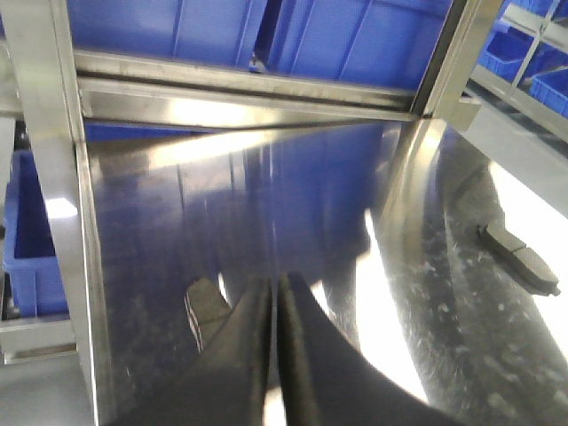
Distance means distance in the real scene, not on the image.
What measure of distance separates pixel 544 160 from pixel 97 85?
8.690 ft

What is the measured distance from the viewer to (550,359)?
41.0cm

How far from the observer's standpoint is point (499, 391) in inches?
14.76

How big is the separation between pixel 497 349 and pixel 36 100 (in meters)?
0.554

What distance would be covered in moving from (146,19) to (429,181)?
456 mm

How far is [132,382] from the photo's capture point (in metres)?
0.335

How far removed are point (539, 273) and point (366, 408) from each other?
51.5cm

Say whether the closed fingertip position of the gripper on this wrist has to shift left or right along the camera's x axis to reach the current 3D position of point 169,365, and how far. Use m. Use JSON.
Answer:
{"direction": "left", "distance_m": 0.082}

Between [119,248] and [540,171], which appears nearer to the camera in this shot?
[119,248]

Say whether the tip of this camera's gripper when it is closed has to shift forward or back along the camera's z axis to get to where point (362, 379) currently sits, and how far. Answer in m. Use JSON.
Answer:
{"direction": "back", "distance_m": 0.051}

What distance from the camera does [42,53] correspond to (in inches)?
18.90

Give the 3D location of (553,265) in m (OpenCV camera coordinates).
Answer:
(0.333, 0.086, 0.521)

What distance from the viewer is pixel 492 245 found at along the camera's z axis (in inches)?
20.73

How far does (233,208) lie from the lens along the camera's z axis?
514mm

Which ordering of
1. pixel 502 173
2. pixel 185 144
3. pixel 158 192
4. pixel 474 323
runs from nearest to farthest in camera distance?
pixel 474 323 < pixel 158 192 < pixel 185 144 < pixel 502 173

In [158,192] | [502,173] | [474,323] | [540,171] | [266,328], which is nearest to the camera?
[266,328]

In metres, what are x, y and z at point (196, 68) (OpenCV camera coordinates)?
(-0.106, -0.175, 0.617)

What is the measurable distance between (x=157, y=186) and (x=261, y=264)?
16.9cm

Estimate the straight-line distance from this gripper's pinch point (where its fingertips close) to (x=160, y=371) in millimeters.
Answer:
265

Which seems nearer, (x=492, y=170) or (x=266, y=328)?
(x=266, y=328)

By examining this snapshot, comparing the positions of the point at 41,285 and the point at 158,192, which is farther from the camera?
the point at 41,285

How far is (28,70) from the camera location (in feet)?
1.597

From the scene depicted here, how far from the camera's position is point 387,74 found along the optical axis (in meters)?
0.813

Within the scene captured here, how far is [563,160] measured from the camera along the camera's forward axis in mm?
2549

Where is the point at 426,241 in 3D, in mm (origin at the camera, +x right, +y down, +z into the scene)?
(183, 58, 520)

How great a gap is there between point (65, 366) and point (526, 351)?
1032 millimetres

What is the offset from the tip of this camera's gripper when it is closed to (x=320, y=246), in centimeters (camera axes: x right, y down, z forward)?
(5.4, 2.9, 36.4)
